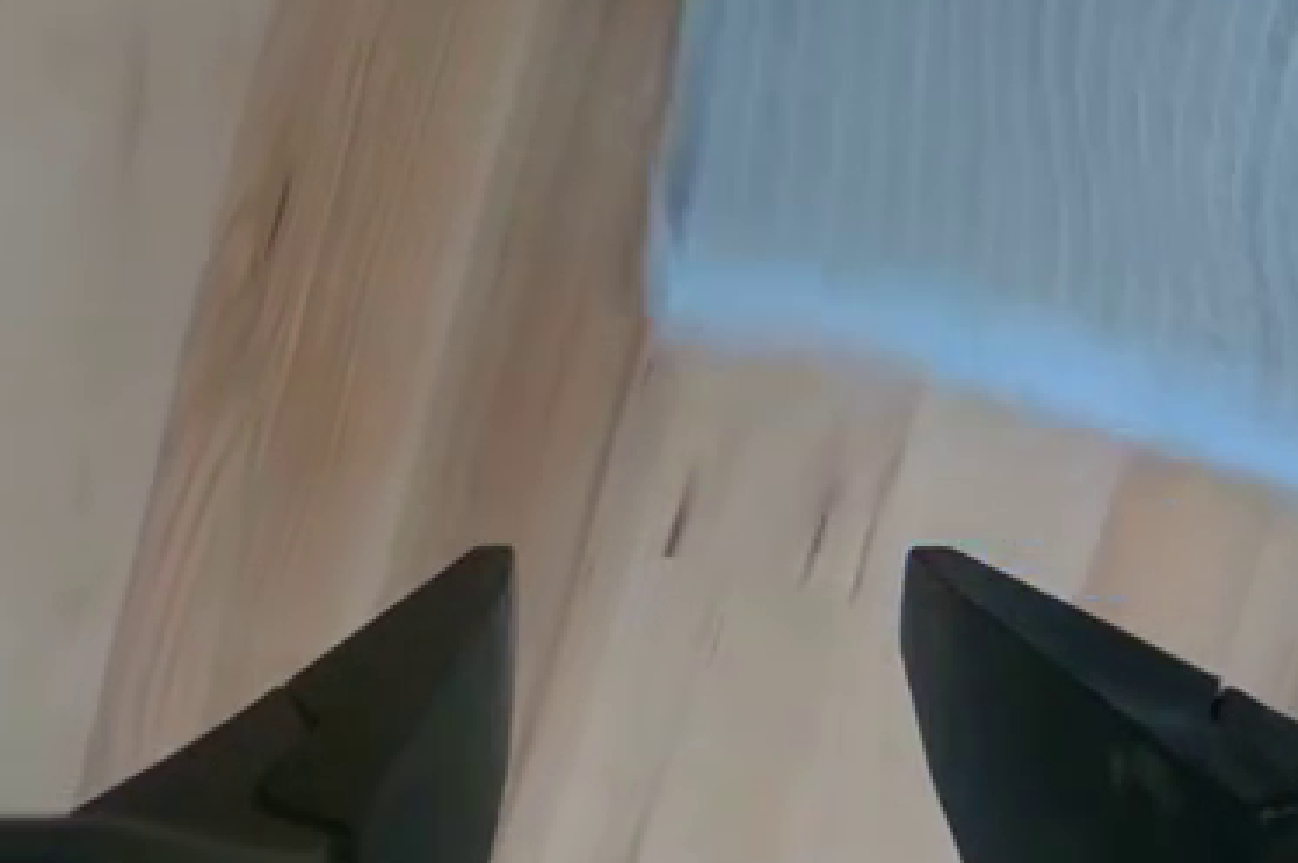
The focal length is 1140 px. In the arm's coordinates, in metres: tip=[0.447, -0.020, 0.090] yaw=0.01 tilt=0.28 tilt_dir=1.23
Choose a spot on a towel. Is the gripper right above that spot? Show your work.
Towel: at (1230, 109)
Where the gripper would land: (610, 443)
Gap right in the picture ≈ 0.112 m
Gap up in the picture ≈ 0.061 m
Picture right, in the arm's axes = (cos(yaw), sin(yaw)) = (cos(0.01), sin(0.01)) = (1.000, 0.010)
Picture up, in the arm's axes = (-sin(yaw), cos(yaw)) = (-0.010, 1.000)
Move = gap right * picture right + gap up * picture up = 0.112 * (1.000, 0.010) + 0.061 * (-0.010, 1.000) = (0.111, 0.062) m
Goal = tip + move = (0.447, -0.020) + (0.111, 0.062) = (0.558, 0.042) m
Distance to move = sqrt(0.111^2 + 0.062^2) = 0.127 m
Lined up (within 0.02 m)? 0.127 >= 0.02, so no
